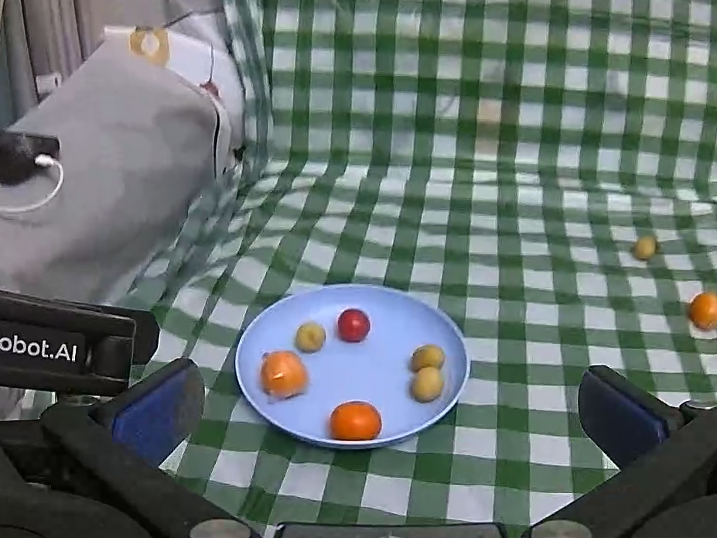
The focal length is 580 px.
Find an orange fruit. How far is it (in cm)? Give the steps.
Pixel: (356, 423)
Edges: (329, 421), (380, 421)
Size in pixels = 380 - 329 = 51 px
Actual size: about 3.8 cm
Depth = focal length * actual size / size in pixels = 580 * 3.8 / 51 = 43.2 cm
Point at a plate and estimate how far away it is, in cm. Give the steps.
Pixel: (368, 370)
Edges: (235, 366), (469, 366)
Size in pixels = 469 - 235 = 234 px
Actual size: about 19.7 cm
Depth = focal length * actual size / size in pixels = 580 * 19.7 / 234 = 48.8 cm
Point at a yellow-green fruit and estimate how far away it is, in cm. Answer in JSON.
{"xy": [428, 381], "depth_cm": 45.7}
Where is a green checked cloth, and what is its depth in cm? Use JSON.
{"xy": [497, 80], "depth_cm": 78.7}
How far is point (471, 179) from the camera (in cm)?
79.4
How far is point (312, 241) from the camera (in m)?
0.649
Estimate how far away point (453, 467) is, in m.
0.403
